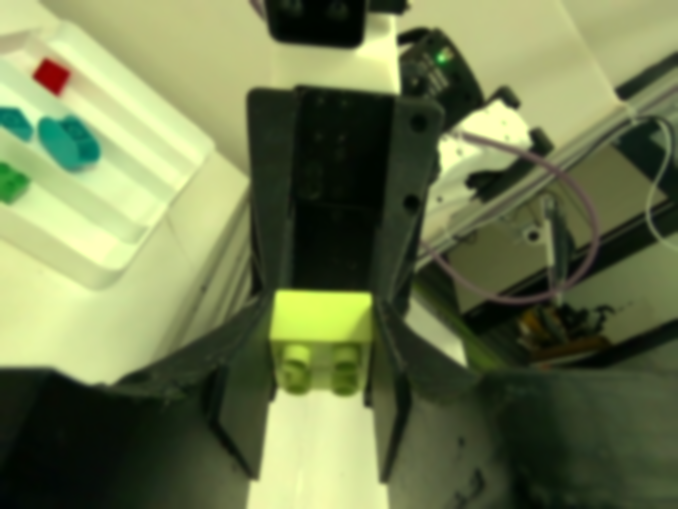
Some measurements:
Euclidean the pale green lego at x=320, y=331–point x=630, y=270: 4525 mm
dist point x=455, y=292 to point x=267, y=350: 3995 mm
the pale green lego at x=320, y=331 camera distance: 127 mm
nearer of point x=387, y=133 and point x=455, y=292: Point x=387, y=133
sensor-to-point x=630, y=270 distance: 3771 mm
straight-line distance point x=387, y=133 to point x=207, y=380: 140 mm
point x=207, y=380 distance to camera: 75 mm
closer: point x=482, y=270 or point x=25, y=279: Point x=25, y=279
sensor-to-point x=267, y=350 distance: 130 mm
